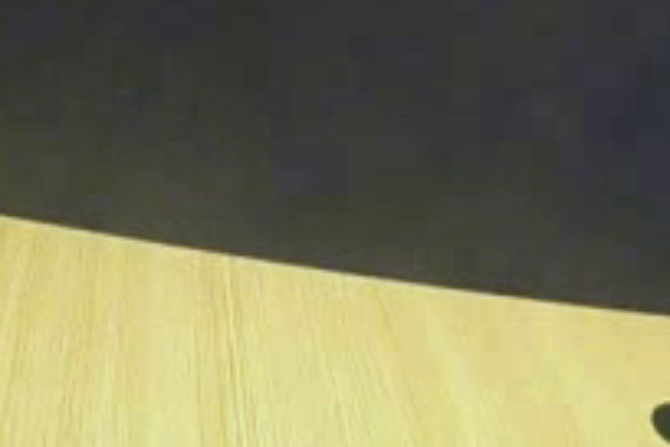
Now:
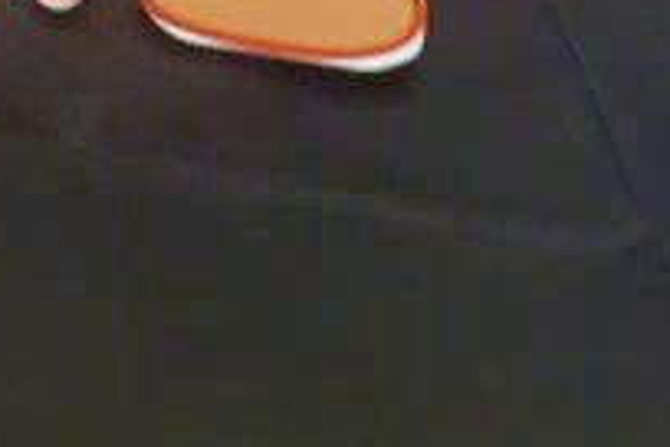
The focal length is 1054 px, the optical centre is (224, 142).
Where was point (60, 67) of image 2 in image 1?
out of view
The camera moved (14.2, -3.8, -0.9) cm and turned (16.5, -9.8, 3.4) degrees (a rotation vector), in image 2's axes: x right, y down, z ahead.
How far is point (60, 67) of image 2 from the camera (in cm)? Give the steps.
In image 1: out of view, so can't triangulate
Depth ≈ 58.2 cm
